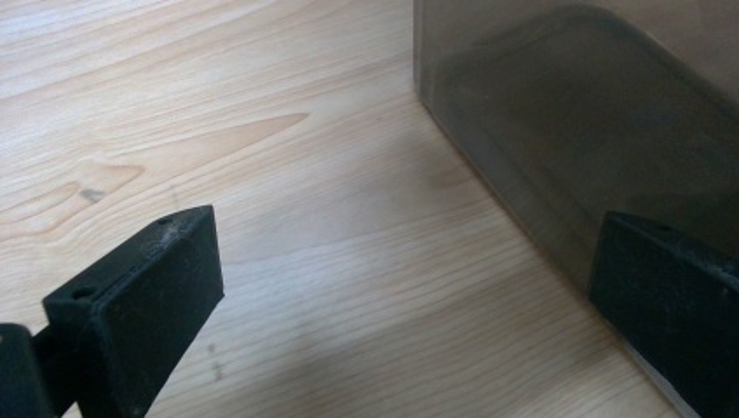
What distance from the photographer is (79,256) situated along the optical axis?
142mm

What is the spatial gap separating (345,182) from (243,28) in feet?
0.352

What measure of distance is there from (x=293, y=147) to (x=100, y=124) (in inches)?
3.54

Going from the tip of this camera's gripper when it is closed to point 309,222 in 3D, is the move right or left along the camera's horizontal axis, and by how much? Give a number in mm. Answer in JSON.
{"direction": "left", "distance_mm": 33}

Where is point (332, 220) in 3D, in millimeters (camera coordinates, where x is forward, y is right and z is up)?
(147, -15, -4)

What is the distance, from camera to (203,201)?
5.96 inches

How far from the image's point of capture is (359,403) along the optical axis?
0.392 ft

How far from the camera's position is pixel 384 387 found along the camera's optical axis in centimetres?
12.2

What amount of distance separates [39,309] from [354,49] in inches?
6.62

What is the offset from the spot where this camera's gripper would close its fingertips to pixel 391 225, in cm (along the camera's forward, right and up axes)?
(3.3, -0.1, 0.1)

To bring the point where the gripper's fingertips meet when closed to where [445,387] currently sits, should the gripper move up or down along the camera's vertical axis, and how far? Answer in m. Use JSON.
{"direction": "down", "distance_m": 0.050}

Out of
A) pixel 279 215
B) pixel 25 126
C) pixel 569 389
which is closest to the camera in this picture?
pixel 569 389

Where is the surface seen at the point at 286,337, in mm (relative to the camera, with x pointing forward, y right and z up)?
(128, -28, -43)

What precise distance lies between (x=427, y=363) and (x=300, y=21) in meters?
0.175

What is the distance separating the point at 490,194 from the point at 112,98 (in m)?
0.177

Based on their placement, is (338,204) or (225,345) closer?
(225,345)

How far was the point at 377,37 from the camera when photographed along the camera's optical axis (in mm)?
192

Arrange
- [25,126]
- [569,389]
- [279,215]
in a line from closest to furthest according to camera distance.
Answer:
[569,389] < [279,215] < [25,126]

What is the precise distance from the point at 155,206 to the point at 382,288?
0.096 m

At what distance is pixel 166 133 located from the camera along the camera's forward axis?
0.545 ft

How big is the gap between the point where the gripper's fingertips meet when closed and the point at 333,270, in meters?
0.037

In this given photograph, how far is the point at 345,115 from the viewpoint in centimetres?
17.0

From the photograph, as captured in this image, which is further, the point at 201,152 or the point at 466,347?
the point at 201,152

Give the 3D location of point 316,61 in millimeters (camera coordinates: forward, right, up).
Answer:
(184, -26, 72)

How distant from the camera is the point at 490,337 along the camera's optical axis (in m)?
0.128

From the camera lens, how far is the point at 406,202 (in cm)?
15.0

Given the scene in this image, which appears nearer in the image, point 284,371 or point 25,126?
point 284,371
